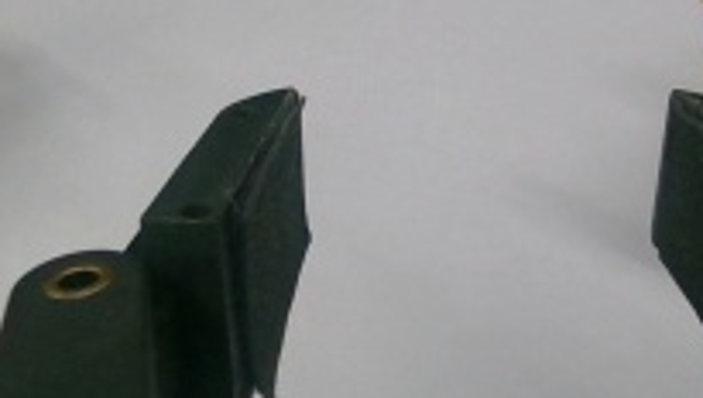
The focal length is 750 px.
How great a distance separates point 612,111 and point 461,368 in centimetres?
13.4

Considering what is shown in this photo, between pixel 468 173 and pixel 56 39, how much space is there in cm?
28.7

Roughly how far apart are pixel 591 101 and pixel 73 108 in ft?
0.866

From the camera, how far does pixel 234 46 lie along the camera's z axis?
410 mm

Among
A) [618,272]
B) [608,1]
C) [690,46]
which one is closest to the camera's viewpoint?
[618,272]

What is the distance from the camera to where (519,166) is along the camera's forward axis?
296 millimetres

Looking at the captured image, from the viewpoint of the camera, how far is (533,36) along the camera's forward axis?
1.166ft

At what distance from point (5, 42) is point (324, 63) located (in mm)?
218

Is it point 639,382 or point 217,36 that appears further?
point 217,36

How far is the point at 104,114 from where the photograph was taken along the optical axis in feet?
1.281

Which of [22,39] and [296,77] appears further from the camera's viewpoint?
[22,39]

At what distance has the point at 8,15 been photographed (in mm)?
497

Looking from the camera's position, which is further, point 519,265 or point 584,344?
point 519,265

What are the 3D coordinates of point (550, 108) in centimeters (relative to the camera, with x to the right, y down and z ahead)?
(8.7, -4.0, 31.7)

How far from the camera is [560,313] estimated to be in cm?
24.5

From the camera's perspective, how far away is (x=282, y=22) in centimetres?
41.8

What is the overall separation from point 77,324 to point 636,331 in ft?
0.662

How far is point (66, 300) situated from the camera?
74mm

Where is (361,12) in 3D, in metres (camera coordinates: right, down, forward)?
(0.006, -0.104, 0.408)

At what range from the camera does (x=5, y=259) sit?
1.085ft

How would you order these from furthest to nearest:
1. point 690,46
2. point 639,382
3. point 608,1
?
point 608,1
point 690,46
point 639,382

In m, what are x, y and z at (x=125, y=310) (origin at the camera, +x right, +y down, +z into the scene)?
(-0.021, 0.010, 0.072)
